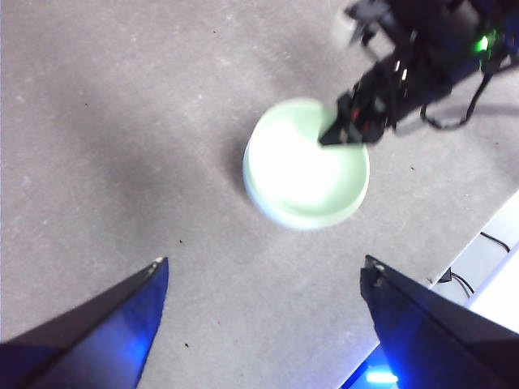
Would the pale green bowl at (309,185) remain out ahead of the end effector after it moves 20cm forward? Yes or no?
Yes
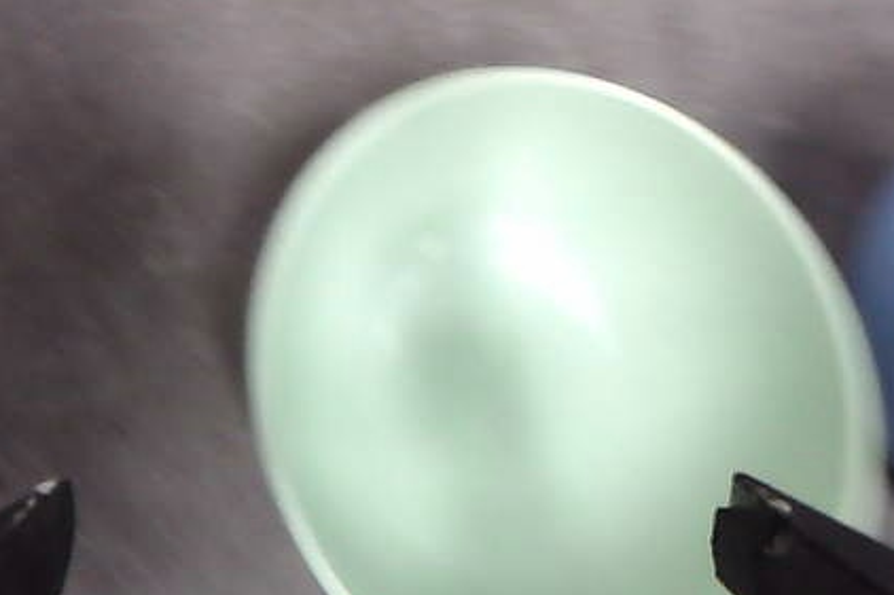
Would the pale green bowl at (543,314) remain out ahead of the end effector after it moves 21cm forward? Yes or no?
No
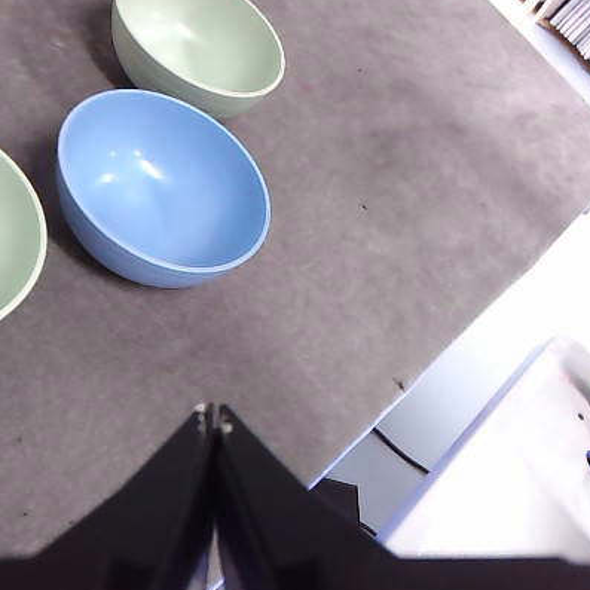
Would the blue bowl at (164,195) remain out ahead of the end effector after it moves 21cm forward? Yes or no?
Yes
